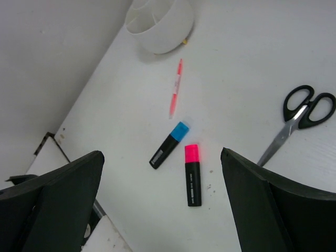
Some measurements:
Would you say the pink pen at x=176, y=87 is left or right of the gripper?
Right.
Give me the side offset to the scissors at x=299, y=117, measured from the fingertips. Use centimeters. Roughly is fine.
19 cm right.
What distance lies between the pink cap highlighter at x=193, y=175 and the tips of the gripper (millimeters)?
215 mm.
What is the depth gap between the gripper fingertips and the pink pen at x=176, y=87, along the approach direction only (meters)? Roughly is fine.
0.28 m.
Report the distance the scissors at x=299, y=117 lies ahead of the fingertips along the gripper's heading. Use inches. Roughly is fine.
5 in.
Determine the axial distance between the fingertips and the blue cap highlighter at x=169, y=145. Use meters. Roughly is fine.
0.15 m.
